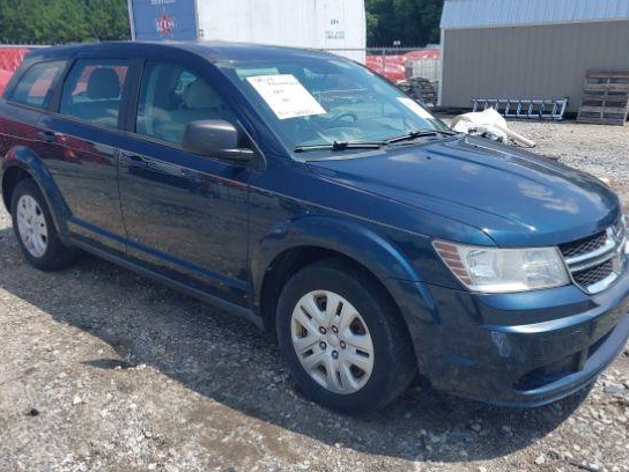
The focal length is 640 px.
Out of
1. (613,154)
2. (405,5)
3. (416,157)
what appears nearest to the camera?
(416,157)

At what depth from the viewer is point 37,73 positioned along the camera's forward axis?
515 centimetres

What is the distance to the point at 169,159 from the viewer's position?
3.81m

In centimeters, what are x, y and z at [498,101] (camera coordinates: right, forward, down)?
(506, 1744, -370)

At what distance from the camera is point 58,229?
16.1 feet

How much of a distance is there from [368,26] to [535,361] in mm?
63119

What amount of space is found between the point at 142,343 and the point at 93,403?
0.70 meters

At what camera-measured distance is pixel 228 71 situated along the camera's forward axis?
371 cm

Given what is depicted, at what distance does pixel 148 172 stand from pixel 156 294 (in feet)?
4.05

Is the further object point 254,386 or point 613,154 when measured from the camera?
point 613,154

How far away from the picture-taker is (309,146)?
345cm

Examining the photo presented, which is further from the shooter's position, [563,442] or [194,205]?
[194,205]

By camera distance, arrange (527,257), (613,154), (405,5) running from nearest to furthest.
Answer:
1. (527,257)
2. (613,154)
3. (405,5)

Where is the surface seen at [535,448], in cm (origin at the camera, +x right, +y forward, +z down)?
(105, 305, 101)

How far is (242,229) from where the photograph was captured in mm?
3477

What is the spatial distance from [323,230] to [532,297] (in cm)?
99

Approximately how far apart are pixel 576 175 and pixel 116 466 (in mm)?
2856

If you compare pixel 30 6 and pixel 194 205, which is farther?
pixel 30 6

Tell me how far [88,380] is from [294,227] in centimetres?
154

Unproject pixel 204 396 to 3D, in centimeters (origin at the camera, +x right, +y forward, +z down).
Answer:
(-60, 350, 87)

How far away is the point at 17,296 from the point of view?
15.9 feet

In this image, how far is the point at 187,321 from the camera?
4.38 meters

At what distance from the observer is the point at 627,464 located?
294cm
